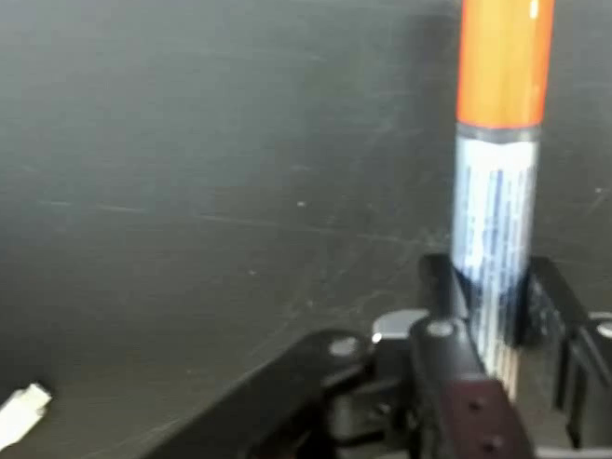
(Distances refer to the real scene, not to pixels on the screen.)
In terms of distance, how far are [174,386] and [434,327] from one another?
13.7 cm

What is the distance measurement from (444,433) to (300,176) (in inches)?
4.85

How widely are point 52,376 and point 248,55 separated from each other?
130 mm

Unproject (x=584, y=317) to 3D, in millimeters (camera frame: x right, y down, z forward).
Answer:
(55, 17, 131)

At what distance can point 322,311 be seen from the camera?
0.729 feet

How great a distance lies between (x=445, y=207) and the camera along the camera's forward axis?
0.204m

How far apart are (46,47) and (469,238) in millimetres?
127

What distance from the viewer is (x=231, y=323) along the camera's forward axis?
0.227 metres

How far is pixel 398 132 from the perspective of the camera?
0.644 feet

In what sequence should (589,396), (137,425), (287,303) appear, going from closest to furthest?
(589,396) < (287,303) < (137,425)

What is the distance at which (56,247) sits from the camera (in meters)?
0.221

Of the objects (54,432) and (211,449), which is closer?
(211,449)

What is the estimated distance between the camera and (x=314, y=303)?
0.221m

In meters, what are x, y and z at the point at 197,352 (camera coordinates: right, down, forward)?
(-0.036, 0.041, 0.232)

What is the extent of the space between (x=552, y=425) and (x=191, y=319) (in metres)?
0.129

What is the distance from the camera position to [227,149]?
0.203 meters

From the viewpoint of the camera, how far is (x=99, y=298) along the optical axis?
0.744 ft

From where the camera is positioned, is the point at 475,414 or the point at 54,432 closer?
the point at 475,414

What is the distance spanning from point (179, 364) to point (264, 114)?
0.303 feet

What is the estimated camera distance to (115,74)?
0.647ft

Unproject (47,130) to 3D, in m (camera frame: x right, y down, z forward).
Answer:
(-0.074, -0.029, 0.205)

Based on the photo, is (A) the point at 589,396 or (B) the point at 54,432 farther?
(B) the point at 54,432

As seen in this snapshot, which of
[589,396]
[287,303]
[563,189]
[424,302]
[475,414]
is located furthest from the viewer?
[287,303]
